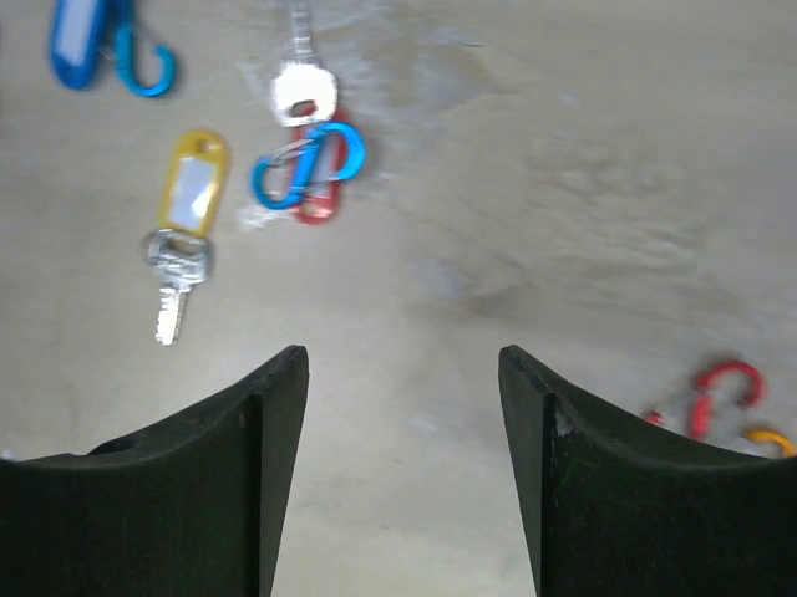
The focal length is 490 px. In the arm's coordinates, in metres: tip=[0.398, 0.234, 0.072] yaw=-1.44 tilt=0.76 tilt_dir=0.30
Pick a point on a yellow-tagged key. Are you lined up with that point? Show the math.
Yellow-tagged key: pixel (201, 158)
Spot straight below the gripper: (425, 323)
Error right in the image ≈ -0.094 m
Error up in the image ≈ 0.069 m
Image right, in the arm's axes = (cos(yaw), sin(yaw)) = (cos(-1.44), sin(-1.44)) = (0.130, -0.991)
Image up, in the arm's axes = (-sin(yaw), cos(yaw)) = (0.991, 0.130)
Move = error right * image right + error up * image up = -0.094 * (0.130, -0.991) + 0.069 * (0.991, 0.130) = (0.056, 0.102) m
New position = tip + move = (0.398, 0.234) + (0.056, 0.102) = (0.454, 0.336) m
Length of the move = sqrt(0.056^2 + 0.102^2) = 0.116 m
Lined up (within 0.02 m)? 0.116 >= 0.02, so no
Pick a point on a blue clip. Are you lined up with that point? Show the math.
Blue clip: pixel (305, 149)
Spot straight below the gripper: (425, 323)
Error right in the image ≈ -0.046 m
Error up in the image ≈ 0.071 m
Image right, in the arm's axes = (cos(yaw), sin(yaw)) = (cos(-1.44), sin(-1.44)) = (0.130, -0.991)
Image up, in the arm's axes = (-sin(yaw), cos(yaw)) = (0.991, 0.130)
Move = error right * image right + error up * image up = -0.046 * (0.130, -0.991) + 0.071 * (0.991, 0.130) = (0.064, 0.055) m
New position = tip + move = (0.398, 0.234) + (0.064, 0.055) = (0.462, 0.289) m
Length of the move = sqrt(0.064^2 + 0.055^2) = 0.084 m
Lined up (within 0.02 m)? 0.084 >= 0.02, so no
